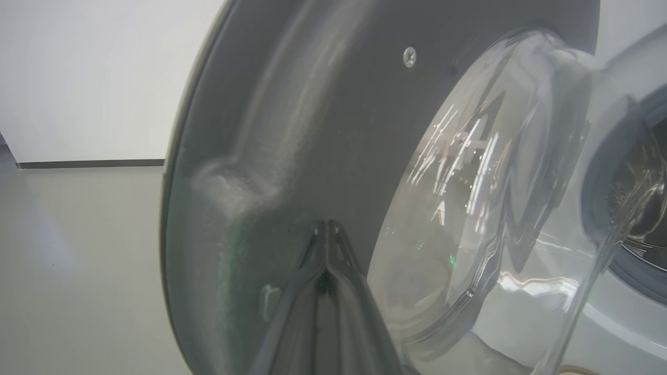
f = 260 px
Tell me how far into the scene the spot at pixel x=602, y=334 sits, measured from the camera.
I'd estimate 36.3 cm.
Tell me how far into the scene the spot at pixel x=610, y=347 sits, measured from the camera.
Estimated at 36.1 cm.
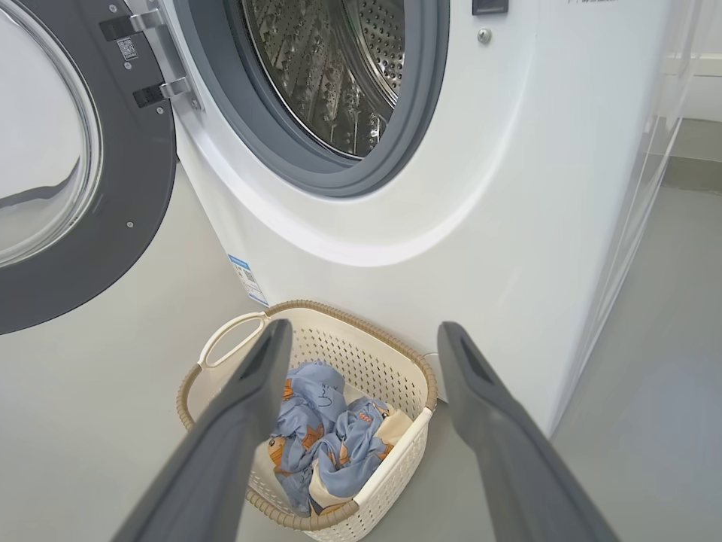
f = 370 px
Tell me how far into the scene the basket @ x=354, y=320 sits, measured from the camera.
I'd estimate 48.0 cm.
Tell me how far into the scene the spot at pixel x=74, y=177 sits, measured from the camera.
Estimated at 42.7 cm.
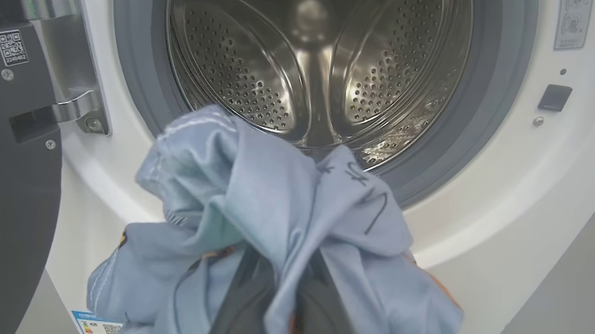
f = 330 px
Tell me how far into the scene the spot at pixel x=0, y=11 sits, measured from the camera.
I'd estimate 19.1 cm.
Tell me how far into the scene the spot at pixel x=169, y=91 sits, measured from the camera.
Estimated at 28.1 cm.
